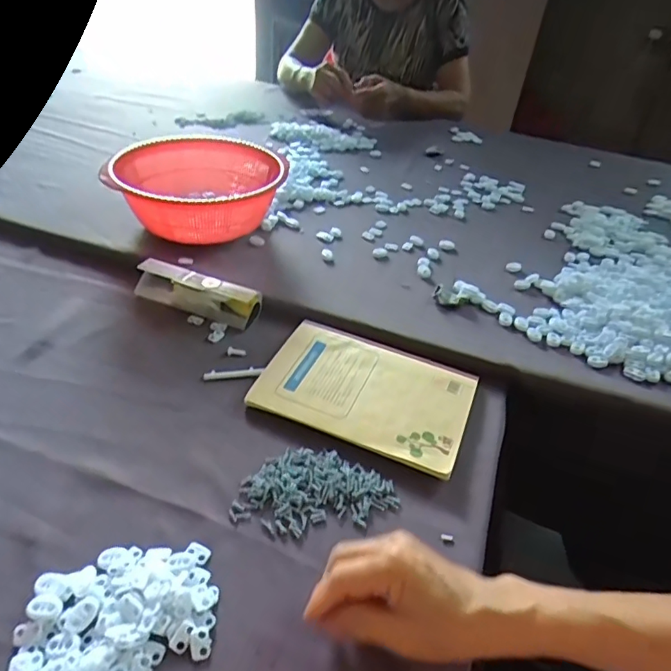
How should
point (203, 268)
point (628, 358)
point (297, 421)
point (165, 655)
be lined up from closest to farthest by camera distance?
1. point (165, 655)
2. point (297, 421)
3. point (628, 358)
4. point (203, 268)

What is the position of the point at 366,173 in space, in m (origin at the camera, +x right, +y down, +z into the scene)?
(0.061, -0.320, 1.021)

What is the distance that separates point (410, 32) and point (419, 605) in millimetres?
1490

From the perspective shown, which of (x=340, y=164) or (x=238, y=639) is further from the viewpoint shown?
(x=340, y=164)

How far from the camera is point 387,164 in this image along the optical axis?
1.053 metres

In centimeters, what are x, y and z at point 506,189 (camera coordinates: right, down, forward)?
(32.4, -27.7, 98.2)

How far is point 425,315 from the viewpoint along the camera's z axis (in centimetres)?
64.0

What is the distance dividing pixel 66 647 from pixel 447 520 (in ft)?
0.958

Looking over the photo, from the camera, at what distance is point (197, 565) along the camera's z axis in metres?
0.387

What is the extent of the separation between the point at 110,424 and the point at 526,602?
37.9 cm

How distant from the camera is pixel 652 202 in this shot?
101.1 centimetres

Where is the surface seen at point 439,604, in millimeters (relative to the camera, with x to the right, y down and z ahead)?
(63, 162, 313)

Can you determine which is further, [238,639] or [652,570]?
[652,570]

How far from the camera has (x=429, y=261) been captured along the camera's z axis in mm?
740

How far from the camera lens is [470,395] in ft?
1.783

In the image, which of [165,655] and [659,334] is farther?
[659,334]

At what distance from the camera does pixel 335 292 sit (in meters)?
0.666

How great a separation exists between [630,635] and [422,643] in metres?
0.123

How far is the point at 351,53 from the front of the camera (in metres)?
1.550

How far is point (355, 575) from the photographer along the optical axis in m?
0.327

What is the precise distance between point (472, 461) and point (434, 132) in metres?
0.962

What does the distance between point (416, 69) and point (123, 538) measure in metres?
1.514

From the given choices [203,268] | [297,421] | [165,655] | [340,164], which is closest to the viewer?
[165,655]
